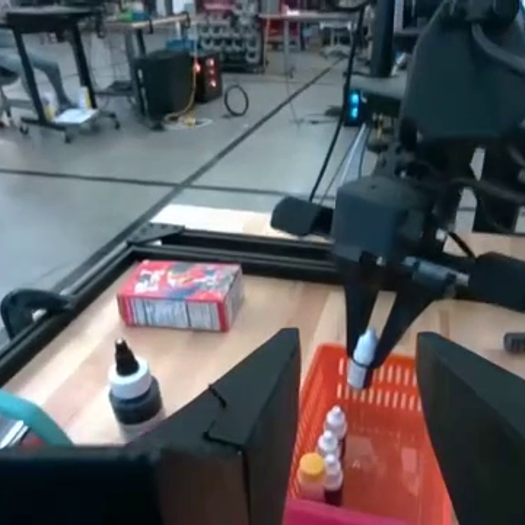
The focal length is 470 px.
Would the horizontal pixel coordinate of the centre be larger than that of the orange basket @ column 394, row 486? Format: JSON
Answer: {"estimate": "no"}
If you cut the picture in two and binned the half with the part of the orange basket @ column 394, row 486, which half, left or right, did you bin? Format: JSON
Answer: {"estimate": "right"}
